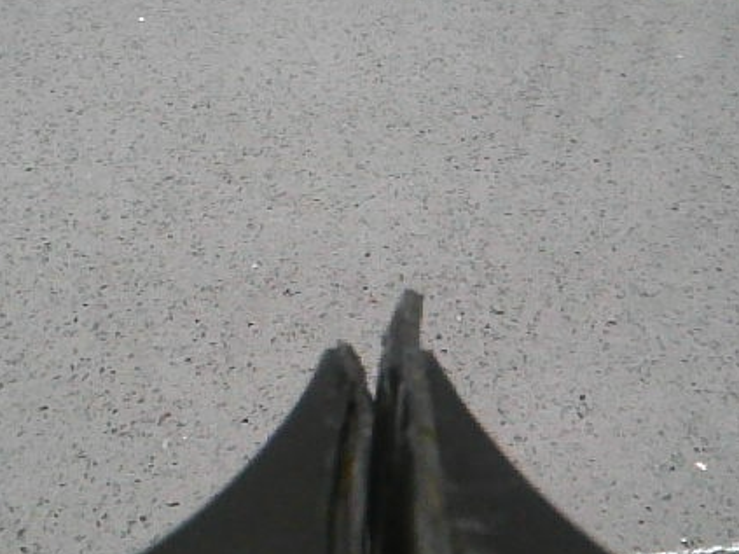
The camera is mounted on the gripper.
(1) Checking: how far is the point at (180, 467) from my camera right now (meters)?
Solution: Around 0.313 meters.
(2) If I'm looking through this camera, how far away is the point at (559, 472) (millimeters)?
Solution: Roughly 312 millimeters.
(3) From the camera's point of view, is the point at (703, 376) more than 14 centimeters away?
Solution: yes
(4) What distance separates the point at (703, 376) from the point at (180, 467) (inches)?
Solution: Close to 8.0 inches.
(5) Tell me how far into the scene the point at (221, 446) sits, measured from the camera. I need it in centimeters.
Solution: That's 31.9 centimeters.
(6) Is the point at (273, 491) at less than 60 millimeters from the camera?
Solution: no
